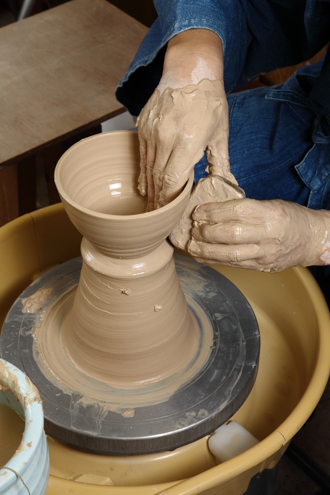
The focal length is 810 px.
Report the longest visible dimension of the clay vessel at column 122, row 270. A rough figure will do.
0.28 m
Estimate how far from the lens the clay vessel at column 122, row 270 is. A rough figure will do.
0.82 m
